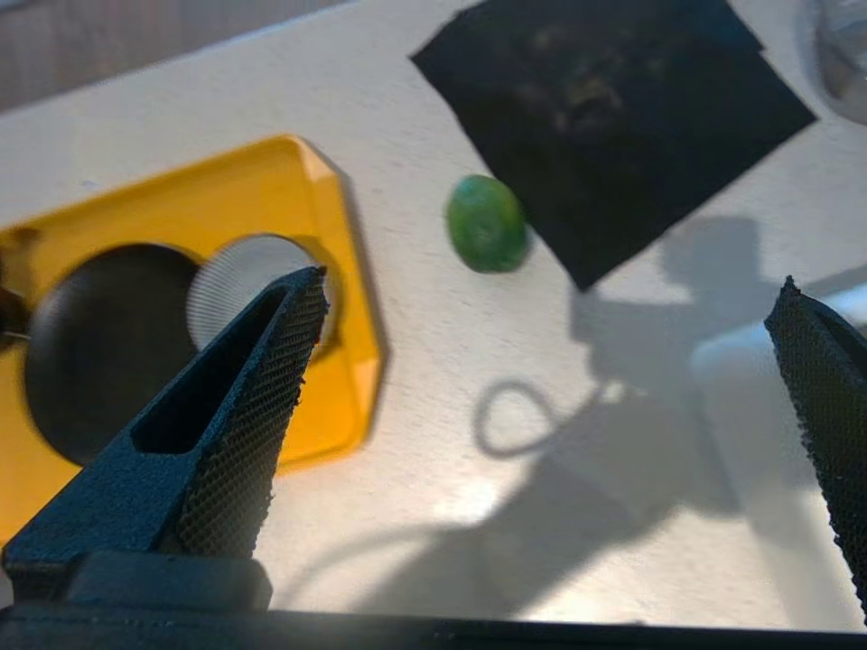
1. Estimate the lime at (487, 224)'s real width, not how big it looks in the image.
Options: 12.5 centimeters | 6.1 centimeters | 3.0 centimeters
6.1 centimeters
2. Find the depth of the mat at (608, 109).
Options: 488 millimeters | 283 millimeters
488 millimeters
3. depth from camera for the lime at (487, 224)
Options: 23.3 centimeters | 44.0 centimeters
44.0 centimeters
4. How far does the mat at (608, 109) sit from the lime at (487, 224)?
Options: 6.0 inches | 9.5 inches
6.0 inches
